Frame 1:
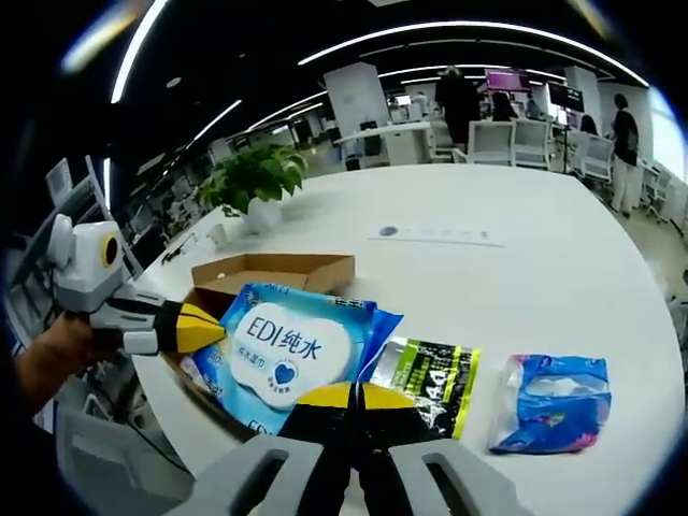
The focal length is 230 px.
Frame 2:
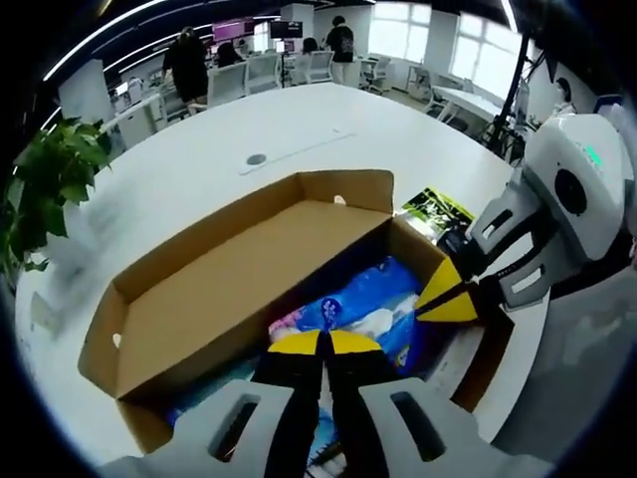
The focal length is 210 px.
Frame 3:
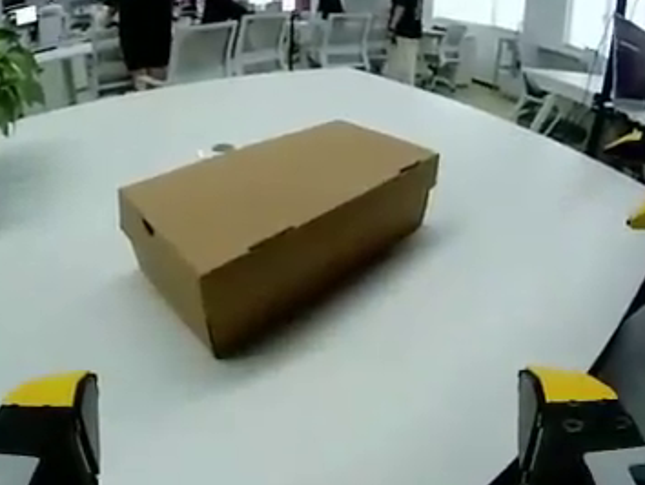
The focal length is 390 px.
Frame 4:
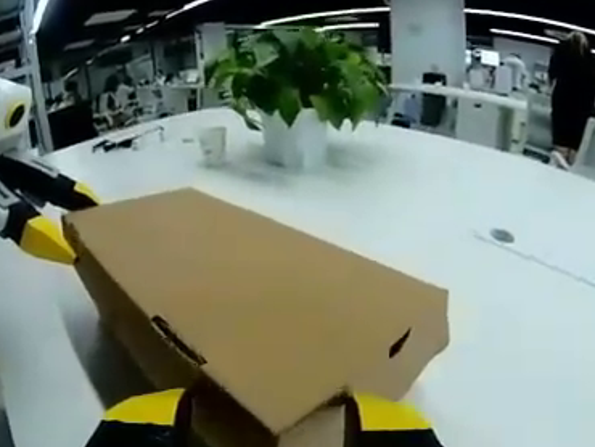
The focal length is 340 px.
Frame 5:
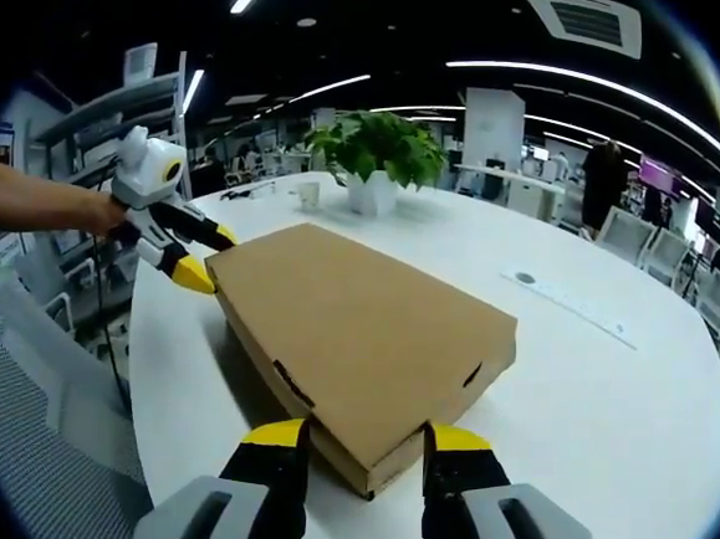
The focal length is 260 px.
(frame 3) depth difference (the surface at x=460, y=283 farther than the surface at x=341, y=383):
95 mm
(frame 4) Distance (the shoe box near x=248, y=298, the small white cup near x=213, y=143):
660 mm
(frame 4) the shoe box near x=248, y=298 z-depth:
148 mm
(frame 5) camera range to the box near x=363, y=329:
153 mm
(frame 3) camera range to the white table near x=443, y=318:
331 mm
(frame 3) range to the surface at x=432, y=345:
305 mm
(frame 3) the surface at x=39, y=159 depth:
583 mm
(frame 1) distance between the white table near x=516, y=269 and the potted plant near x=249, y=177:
698 mm
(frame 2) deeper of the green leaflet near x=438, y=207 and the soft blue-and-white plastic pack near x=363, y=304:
The green leaflet
